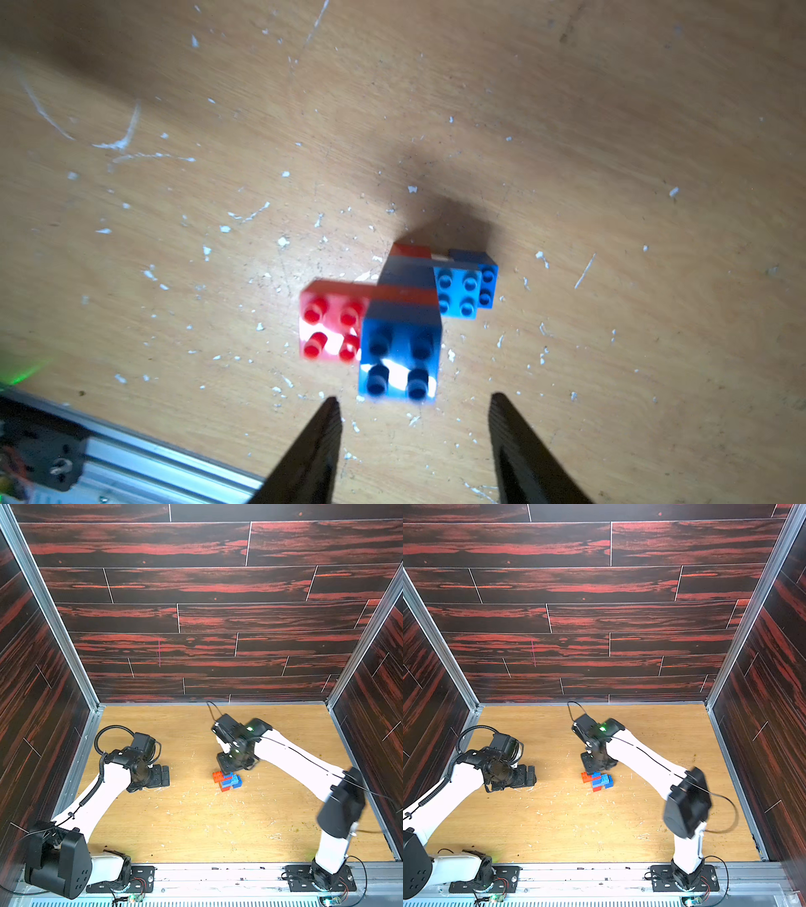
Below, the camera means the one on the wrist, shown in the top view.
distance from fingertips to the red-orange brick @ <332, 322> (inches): 2
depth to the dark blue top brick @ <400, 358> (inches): 4
